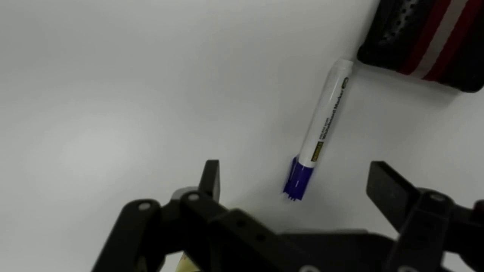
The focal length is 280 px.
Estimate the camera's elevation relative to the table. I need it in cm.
23.9
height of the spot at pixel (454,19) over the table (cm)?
2.8
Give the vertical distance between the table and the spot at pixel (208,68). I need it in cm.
0.0
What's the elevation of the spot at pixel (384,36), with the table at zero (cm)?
2.0
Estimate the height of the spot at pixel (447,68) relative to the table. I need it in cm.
2.8
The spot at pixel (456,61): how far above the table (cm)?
2.8
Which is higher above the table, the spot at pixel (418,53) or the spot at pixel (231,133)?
spot at pixel (418,53)
